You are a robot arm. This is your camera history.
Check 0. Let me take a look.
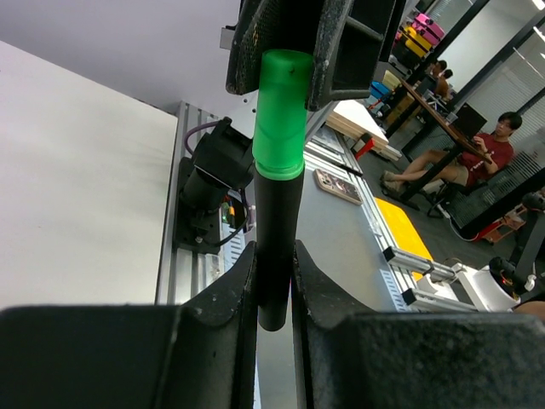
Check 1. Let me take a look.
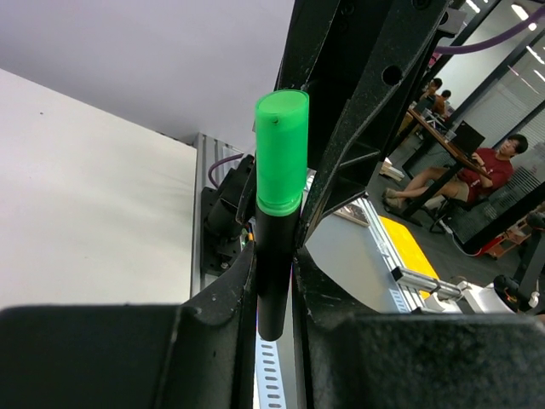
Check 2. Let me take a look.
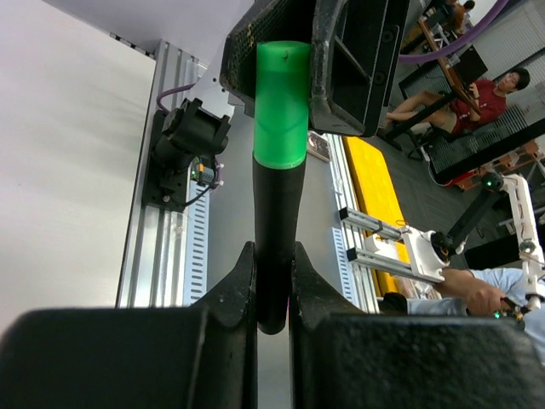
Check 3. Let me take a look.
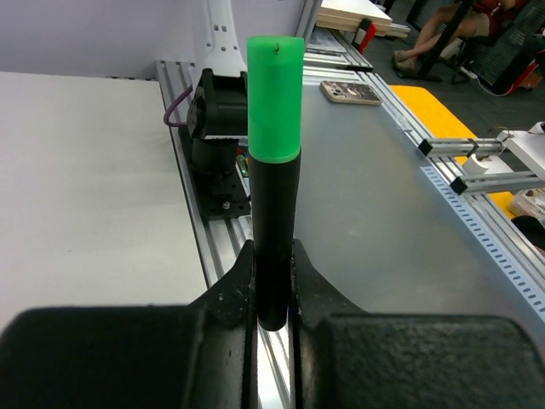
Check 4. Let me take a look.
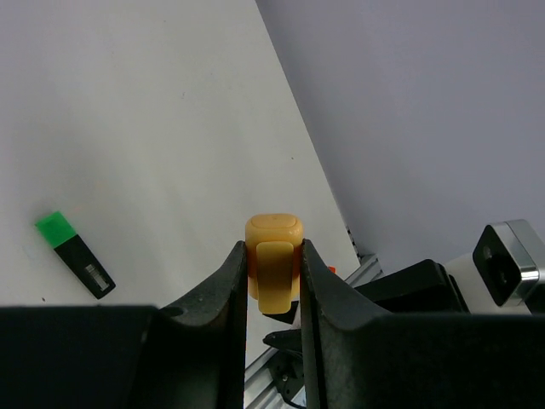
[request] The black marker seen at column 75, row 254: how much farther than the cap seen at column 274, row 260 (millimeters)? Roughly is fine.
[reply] 221 millimeters
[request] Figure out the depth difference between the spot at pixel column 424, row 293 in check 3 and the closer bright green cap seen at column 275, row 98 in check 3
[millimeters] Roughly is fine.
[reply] 383 millimeters
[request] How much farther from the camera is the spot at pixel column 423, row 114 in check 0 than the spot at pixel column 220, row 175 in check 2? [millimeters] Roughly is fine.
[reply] 3661 millimeters
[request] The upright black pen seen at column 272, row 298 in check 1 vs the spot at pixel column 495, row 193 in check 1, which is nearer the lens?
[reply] The upright black pen seen at column 272, row 298 in check 1
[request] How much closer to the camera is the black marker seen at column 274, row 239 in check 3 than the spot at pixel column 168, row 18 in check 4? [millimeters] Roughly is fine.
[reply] 441 millimeters
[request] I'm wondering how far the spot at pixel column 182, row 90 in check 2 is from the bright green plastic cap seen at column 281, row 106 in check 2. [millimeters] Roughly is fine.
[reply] 599 millimeters
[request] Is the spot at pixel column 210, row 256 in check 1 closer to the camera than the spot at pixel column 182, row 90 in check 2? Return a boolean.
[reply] True
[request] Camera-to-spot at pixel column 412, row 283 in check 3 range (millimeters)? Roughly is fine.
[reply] 474 millimeters
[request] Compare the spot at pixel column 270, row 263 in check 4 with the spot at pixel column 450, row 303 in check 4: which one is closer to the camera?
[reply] The spot at pixel column 270, row 263 in check 4
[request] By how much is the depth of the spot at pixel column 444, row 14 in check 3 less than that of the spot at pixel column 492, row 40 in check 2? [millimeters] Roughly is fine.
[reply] 794 millimeters
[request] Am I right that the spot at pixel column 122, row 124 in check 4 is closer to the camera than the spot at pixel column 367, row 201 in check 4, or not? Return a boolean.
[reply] True
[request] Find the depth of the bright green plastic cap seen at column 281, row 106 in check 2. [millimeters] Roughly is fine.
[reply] 85 millimeters
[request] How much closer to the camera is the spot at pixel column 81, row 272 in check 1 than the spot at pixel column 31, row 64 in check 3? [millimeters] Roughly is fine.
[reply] 174 millimeters
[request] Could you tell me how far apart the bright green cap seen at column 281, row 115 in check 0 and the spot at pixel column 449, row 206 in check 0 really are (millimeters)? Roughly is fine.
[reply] 4926 millimeters
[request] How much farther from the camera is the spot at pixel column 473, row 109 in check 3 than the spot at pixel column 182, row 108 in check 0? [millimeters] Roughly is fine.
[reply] 2627 millimeters
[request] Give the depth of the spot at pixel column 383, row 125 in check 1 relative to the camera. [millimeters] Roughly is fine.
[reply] 164 millimeters
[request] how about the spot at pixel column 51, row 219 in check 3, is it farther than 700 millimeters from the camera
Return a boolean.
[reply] False
